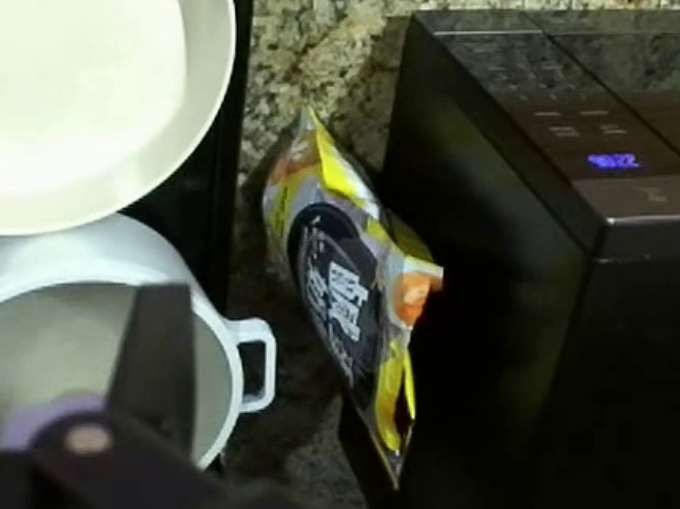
### Farther one, the spot at (281, 188) or the pan at pixel (8, 24)?
spot at (281, 188)

### Q: distance between the spot at (281, 188) and the pan at pixel (8, 24)? In centimetres, please. No need to be exact.
26

### How much farther away does the spot at (177, 189) sit than the spot at (676, 293)? In centimetres, please. No need to be exact.
20

### What is the direct line distance between the pot at pixel (38, 342) and the snack bag at pixel (347, 292)? In centimetres, please. No need to be exact.
23

### Please estimate how far the spot at (676, 293) lies from the spot at (97, 371). In centimetres, please. No need to be exact.
43

### Which sits in front relative to the camera, the pot at pixel (38, 342) or the spot at (63, 459)?
spot at (63, 459)

### How far from the camera would you say the snack bag at pixel (347, 292) is? In centimetres, please. No need to be exact.
86

